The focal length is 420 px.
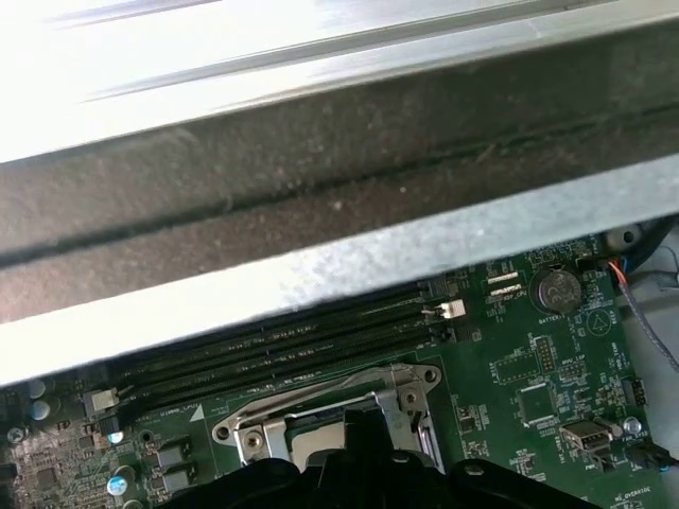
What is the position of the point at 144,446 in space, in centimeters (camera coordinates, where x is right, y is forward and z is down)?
(-8.3, 17.7, 8.0)

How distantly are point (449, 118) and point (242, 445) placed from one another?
17.1 centimetres

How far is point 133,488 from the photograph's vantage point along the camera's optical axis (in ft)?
0.574

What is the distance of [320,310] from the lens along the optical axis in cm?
18.3

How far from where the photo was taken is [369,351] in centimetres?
18.3

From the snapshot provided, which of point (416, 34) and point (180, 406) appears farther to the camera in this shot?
point (416, 34)

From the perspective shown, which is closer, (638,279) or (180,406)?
(180,406)

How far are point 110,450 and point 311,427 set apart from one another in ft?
0.280

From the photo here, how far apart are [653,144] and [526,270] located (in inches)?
6.42

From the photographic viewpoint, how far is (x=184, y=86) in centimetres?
20.5

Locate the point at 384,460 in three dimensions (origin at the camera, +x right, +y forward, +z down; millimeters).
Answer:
(12, 111, 54)

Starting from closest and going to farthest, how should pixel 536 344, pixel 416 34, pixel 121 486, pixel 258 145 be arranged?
pixel 258 145 < pixel 121 486 < pixel 536 344 < pixel 416 34

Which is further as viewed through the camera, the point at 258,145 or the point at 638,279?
the point at 638,279

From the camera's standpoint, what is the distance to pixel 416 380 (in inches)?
7.16

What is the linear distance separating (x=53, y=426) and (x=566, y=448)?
22.6 cm

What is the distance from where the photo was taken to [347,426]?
5.23 inches

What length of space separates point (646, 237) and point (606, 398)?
0.276ft

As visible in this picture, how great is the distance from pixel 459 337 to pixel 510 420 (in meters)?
0.045

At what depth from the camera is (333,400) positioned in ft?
0.591

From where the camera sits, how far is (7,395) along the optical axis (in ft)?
0.565

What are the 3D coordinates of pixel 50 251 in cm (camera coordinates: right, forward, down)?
(-2.5, 3.5, -0.1)

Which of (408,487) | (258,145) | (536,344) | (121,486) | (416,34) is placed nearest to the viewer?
(258,145)

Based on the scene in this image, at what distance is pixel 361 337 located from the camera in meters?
0.184
